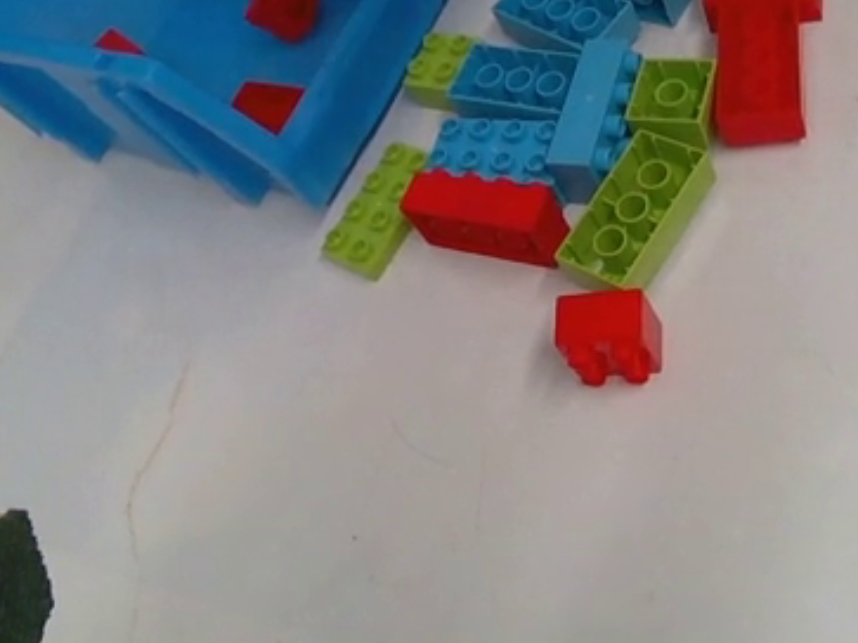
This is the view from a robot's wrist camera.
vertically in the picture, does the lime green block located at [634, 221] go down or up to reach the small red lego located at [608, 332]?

down

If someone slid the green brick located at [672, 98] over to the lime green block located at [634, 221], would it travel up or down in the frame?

down

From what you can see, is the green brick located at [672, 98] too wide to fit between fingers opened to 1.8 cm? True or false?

true

